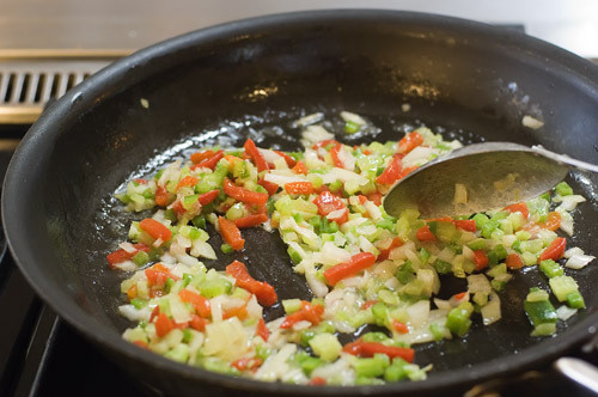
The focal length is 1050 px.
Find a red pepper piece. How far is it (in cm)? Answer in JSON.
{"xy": [252, 283], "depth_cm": 44.3}
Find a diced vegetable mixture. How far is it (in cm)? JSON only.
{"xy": [327, 260], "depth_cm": 45.8}
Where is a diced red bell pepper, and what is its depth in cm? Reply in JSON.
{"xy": [378, 348], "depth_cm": 41.4}
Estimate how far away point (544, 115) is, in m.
0.526
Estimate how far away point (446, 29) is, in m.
0.546
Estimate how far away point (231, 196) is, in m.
0.493
